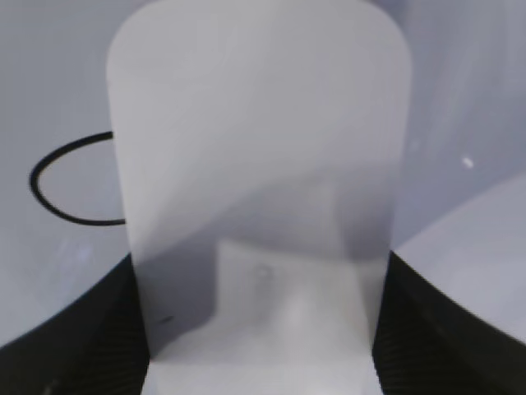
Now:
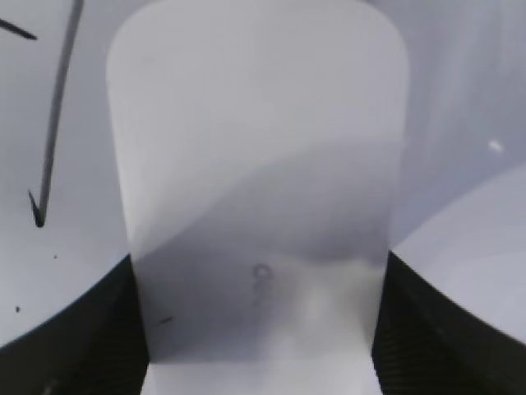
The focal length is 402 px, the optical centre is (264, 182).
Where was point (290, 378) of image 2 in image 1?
[201, 378]
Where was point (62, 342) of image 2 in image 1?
on the gripper
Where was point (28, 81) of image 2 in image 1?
out of view
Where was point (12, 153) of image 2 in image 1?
out of view
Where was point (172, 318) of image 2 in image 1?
moved
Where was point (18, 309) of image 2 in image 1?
out of view
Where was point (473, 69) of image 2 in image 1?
[420, 94]
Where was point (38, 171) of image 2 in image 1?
out of view
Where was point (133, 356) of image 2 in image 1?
on the gripper
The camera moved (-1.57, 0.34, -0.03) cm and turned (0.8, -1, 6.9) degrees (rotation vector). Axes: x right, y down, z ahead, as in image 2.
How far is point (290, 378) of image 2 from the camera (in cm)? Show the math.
Match in image 1: (201, 378)
Lens distortion: small
Corrected for the turn = (201, 378) rotated by (-0.8, 1, -6.9) degrees = (232, 390)
Parallax in x = 232 - 290 = -58 px
Pixels from centre = 232 - 264 = -32 px
Depth = (focal length * move right - pixels from centre * move ahead) / parallax = (402 * (-1.57) - (-32) * (-0.03)) / (-58) = (-631.14 - 0.96) / (-58) = -632.1 / (-58) = 10.9 cm
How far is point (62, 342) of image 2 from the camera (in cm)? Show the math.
Match in image 1: it moves with the camera, so can't triangulate
Depth: about 7.2 cm
